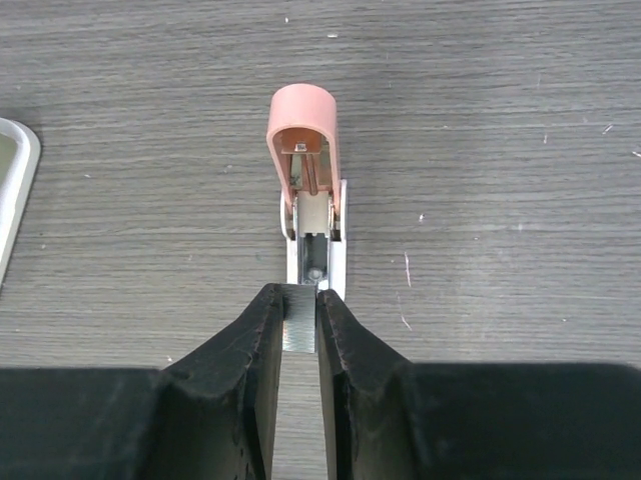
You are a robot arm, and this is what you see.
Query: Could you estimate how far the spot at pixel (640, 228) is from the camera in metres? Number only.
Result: 0.19
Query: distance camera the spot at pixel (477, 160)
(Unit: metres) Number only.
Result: 0.20
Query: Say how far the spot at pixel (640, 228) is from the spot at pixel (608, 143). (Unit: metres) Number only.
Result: 0.04
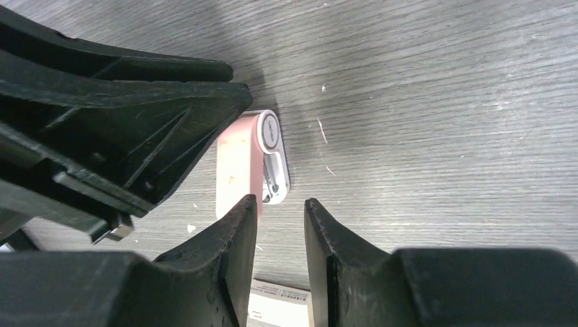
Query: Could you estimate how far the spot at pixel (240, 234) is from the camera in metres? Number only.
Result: 0.10
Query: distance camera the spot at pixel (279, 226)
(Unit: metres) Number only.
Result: 0.22
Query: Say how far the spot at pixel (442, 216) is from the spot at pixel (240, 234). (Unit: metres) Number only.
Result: 0.13
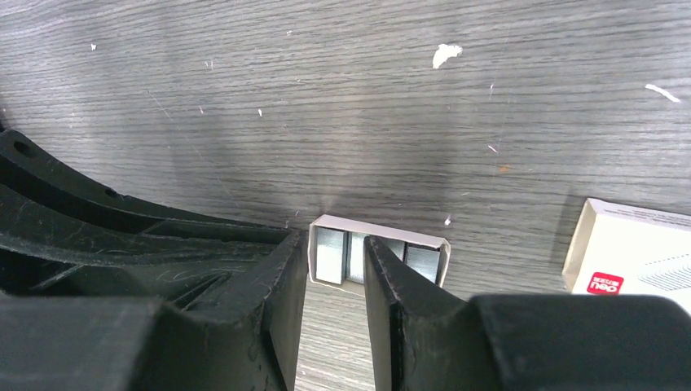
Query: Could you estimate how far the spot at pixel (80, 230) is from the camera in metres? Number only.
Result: 0.11
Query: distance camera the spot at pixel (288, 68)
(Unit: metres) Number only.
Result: 0.15
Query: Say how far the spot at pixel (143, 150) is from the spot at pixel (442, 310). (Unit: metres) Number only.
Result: 0.19
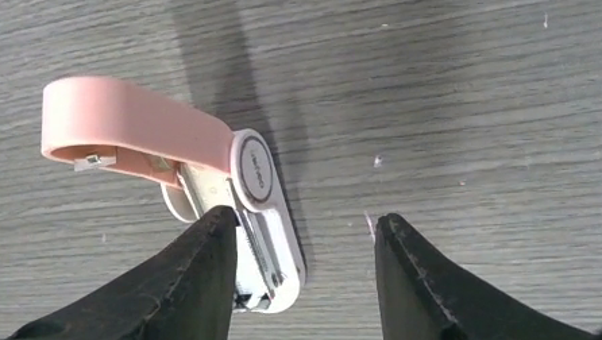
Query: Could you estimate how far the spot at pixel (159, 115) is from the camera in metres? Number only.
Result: 0.14
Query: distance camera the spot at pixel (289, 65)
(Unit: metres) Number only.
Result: 0.18
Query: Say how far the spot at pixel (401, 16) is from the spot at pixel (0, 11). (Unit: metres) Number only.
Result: 0.14
